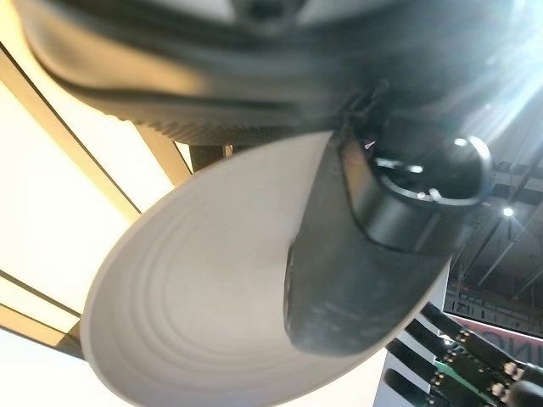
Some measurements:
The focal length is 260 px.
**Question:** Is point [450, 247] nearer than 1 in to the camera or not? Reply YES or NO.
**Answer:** NO

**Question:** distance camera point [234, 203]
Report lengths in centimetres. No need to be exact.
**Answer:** Somewhere near 7 cm.

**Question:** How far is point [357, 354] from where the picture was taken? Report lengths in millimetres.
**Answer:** 94 mm, roughly.

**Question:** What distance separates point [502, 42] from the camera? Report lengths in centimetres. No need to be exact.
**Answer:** 7 cm, roughly.

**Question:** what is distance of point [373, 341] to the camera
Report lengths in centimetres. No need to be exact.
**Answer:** That's 9 cm.

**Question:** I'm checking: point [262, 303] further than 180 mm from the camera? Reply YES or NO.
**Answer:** NO

